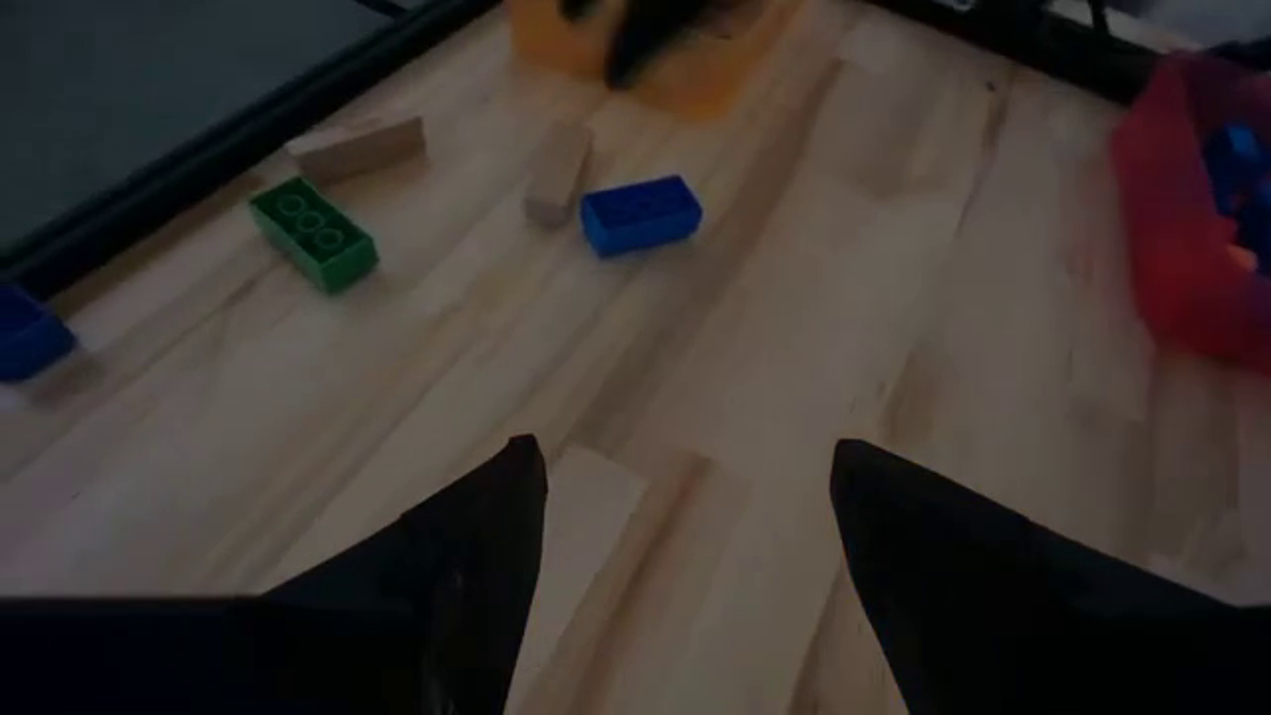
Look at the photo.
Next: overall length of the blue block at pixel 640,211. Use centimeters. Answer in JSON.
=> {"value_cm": 7.0}
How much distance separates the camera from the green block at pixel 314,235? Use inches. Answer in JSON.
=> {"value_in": 12.9}
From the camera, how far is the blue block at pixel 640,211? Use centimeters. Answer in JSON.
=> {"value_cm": 36.2}
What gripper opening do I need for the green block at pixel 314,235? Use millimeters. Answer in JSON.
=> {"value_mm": 35}
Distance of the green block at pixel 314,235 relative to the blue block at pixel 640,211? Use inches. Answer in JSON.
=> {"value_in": 6.7}
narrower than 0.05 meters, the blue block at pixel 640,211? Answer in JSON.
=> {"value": true}
